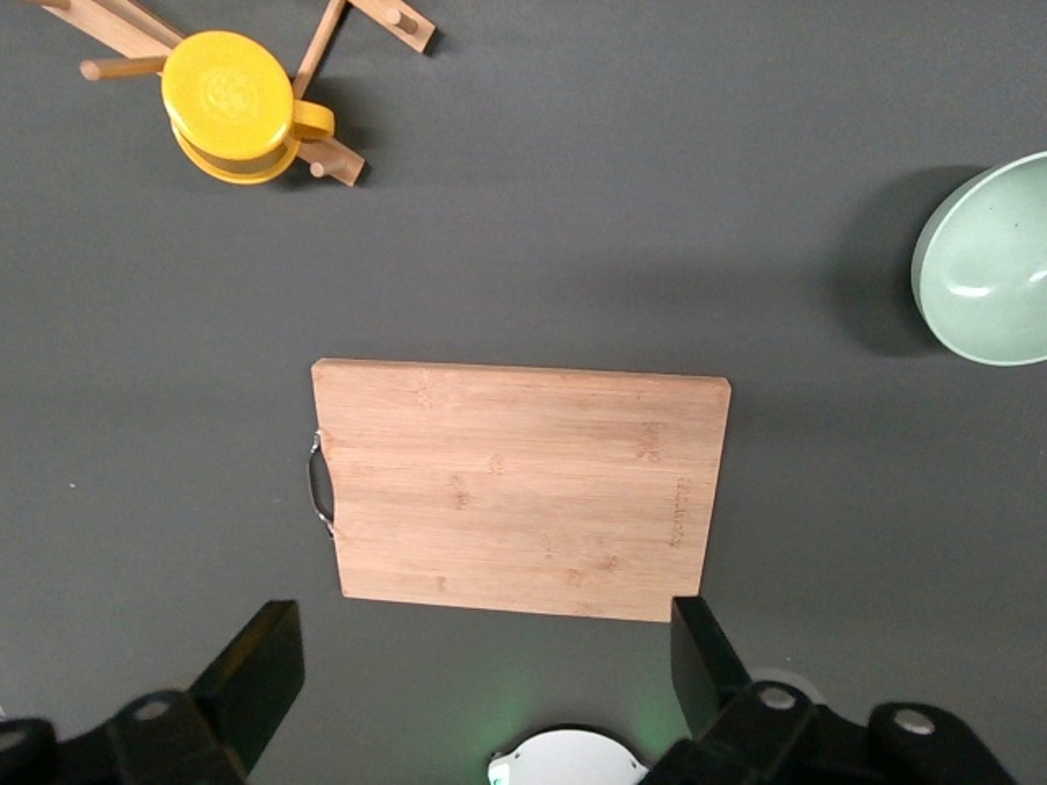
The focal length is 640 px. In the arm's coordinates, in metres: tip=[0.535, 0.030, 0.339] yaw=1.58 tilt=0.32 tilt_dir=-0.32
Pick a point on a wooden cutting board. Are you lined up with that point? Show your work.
Wooden cutting board: at (503, 489)
Going straight down, the gripper lands at: (560, 310)
Error right in the image ~ -0.048 m
Error up in the image ~ -0.153 m
Image right, in the arm's axes = (cos(yaw), sin(yaw)) = (cos(1.58), sin(1.58)) = (-0.009, 1.000)
Image up, in the arm's axes = (-sin(yaw), cos(yaw)) = (-1.000, -0.009)
Move = error right * image right + error up * image up = -0.048 * (-0.009, 1.000) + (-0.153) * (-1.000, -0.009) = (0.153, -0.047) m
Goal = tip + move = (0.535, 0.030) + (0.153, -0.047) = (0.688, -0.017) m
Distance to move = sqrt(0.153**2 + (-0.047)**2) = 0.160 m
Lined up (within 0.02 m)? 0.160 >= 0.02, so no
